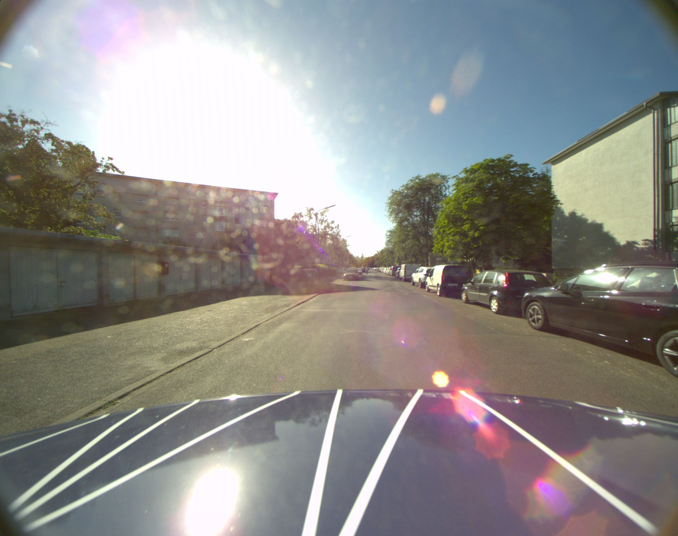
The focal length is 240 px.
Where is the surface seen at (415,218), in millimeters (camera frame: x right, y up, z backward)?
(17517, 12143, -55557)

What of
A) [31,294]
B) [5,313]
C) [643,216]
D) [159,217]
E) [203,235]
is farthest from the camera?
[203,235]

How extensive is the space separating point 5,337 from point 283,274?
69.7ft

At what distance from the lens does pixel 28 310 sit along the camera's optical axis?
794 cm

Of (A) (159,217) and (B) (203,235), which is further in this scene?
(B) (203,235)

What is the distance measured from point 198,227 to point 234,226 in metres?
5.66

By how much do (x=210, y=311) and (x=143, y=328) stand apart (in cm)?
263

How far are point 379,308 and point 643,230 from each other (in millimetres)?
20695

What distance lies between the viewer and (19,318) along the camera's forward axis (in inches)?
304

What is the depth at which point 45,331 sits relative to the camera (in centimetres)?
663

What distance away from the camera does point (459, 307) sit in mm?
9800

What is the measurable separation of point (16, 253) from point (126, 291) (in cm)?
381

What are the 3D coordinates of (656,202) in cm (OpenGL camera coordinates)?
(2069, 443, -1559)

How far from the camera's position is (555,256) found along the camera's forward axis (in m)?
24.0

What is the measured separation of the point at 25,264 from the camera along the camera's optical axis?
790 centimetres

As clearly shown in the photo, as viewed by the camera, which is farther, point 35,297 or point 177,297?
point 177,297

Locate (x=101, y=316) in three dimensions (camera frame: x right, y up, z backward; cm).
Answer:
(-869, -166, -868)

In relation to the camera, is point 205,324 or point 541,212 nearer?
point 205,324

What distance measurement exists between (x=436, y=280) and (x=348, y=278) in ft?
56.4

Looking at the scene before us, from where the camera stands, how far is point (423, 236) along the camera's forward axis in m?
46.4

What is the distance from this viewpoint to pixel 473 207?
739 inches

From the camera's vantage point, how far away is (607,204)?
18762mm

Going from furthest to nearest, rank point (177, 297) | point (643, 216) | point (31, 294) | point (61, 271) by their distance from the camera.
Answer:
point (643, 216), point (177, 297), point (61, 271), point (31, 294)
